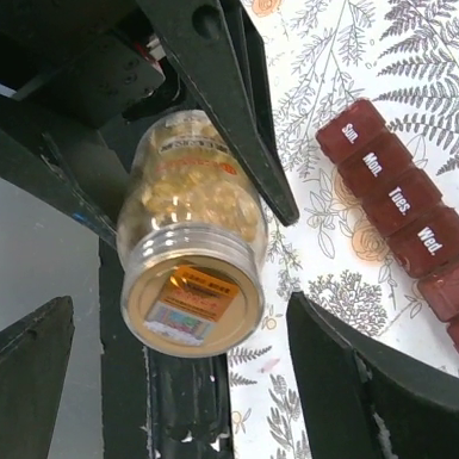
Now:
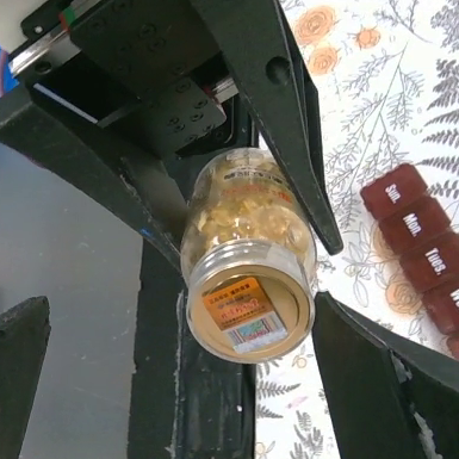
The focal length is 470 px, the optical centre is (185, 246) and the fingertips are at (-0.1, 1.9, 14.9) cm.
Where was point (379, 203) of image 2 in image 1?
[337, 145]
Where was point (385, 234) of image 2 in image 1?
[346, 178]
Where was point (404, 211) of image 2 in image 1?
[363, 151]
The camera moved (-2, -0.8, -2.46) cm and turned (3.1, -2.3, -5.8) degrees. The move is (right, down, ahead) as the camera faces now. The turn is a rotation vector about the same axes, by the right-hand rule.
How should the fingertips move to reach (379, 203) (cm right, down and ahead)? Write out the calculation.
Same point in image 1: (337, 145)
Lens distortion: small
With the camera's turn undone = (337, 145) rotated by (-3.1, 2.3, 5.8) degrees = (365, 187)
Shift in y = 187 - 203 = -16 px
Pixels from centre = 187 - 246 = -59 px
Depth = (focal length * move down - pixels from centre * move ahead) / shift = (470 * (-0.8) - (-59) * (-2.46)) / (-16) = (-376 - 145.14) / (-16) = -521.14 / (-16) = 32.6 cm
Right of the camera = (x - centre x) * depth / focal length = (379 - 185) * 32.6 / 470 = 13.5 cm
Down from the camera = (y - centre y) * depth / focal length = (203 - 246) * 32.6 / 470 = -3.0 cm
Offset = (right, down, depth) - fingertips = (13.5, -3.0, 32.6) - (-0.1, 1.9, 14.9) = (13.6, -4.9, 17.7) cm
Is that point where the fingertips would close? no
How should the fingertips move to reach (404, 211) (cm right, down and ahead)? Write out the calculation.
Same point in image 1: (363, 151)
Lens distortion: small
With the camera's turn undone = (363, 151) rotated by (-3.1, 2.3, 5.8) degrees = (391, 195)
Shift in y = 195 - 211 = -16 px
Pixels from centre = 195 - 246 = -51 px
Depth = (focal length * move down - pixels from centre * move ahead) / shift = (470 * (-0.8) - (-51) * (-2.46)) / (-16) = (-376 - 125.46) / (-16) = -501.46 / (-16) = 31.3 cm
Right of the camera = (x - centre x) * depth / focal length = (404 - 185) * 31.3 / 470 = 14.6 cm
Down from the camera = (y - centre y) * depth / focal length = (211 - 246) * 31.3 / 470 = -2.3 cm
Offset = (right, down, depth) - fingertips = (14.6, -2.3, 31.3) - (-0.1, 1.9, 14.9) = (14.7, -4.2, 16.4) cm
Is that point where the fingertips would close? no
